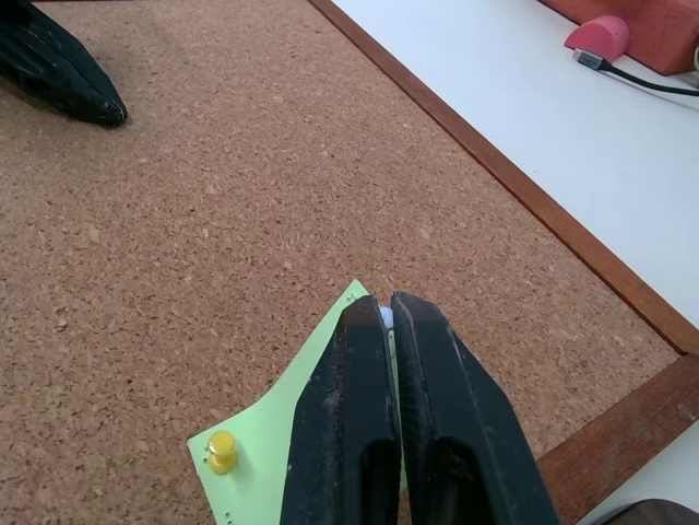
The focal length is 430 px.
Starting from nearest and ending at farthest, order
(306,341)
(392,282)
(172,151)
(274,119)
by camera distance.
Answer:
(306,341), (392,282), (172,151), (274,119)

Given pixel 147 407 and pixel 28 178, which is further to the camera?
pixel 28 178

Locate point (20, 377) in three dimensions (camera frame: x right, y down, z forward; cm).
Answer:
(-9.5, 3.3, 12.5)

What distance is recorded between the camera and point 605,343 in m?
0.171

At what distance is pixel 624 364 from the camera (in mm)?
166

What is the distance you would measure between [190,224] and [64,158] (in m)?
0.068

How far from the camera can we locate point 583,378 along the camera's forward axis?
0.522 feet

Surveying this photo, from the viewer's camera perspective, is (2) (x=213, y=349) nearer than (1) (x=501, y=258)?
Yes

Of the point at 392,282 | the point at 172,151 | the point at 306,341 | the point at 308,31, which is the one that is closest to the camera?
the point at 306,341

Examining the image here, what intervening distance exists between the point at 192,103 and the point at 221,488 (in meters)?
0.189

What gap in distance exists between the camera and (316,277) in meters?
0.168

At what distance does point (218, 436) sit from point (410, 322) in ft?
0.213

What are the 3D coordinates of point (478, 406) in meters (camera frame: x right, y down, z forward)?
(0.020, 0.022, 0.065)

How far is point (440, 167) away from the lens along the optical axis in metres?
0.229

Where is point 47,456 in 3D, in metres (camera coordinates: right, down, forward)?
(-0.079, 0.051, 0.114)

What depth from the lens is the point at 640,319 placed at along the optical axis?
182mm

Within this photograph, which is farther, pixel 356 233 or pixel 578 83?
pixel 578 83

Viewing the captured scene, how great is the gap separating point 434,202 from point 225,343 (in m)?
0.120

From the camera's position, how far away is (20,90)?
0.210 metres

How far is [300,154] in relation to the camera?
21.5 centimetres

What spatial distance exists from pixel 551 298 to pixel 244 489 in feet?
0.462

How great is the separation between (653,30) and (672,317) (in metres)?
0.384

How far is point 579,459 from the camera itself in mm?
136
